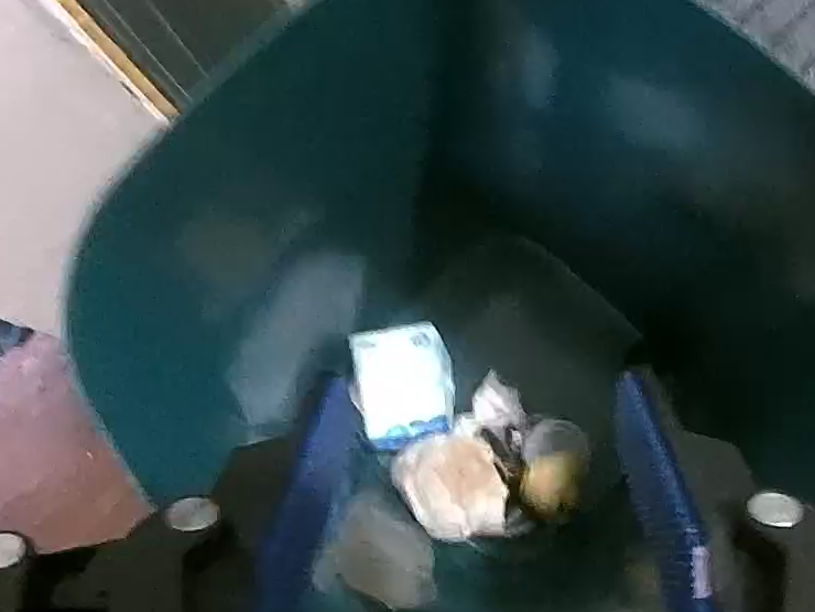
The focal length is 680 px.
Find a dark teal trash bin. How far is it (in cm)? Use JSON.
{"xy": [264, 279], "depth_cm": 29.8}
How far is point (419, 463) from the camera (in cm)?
39.0
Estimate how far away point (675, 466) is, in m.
0.088
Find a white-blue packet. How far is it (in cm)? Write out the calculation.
Pixel: (402, 384)
Edges: (392, 327), (413, 441)
Size in the image = sqrt((413 - 392)^2 + (441 - 327)^2) = 116 px
Actual size ≈ 7.4 cm
Depth = focal length * actual size / size in the image = 680 * 7.4 / 116 = 43.4 cm
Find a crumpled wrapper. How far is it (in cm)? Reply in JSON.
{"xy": [452, 489], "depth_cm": 37.5}
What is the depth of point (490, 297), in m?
0.452
